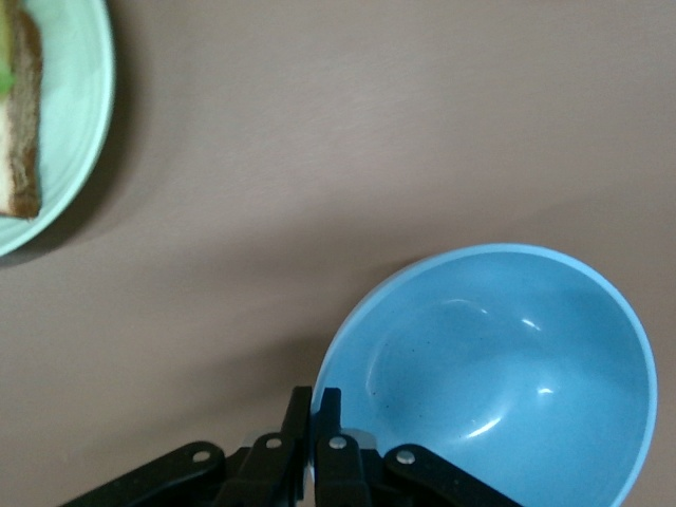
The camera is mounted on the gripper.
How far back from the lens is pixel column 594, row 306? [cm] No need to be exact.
Approximately 15 cm.

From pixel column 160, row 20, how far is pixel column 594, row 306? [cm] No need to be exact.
Roughly 23 cm in a straight line.

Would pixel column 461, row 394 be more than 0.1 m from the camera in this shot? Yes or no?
yes

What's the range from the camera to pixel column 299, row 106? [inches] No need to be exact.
8 in or so.

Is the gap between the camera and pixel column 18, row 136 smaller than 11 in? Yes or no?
yes

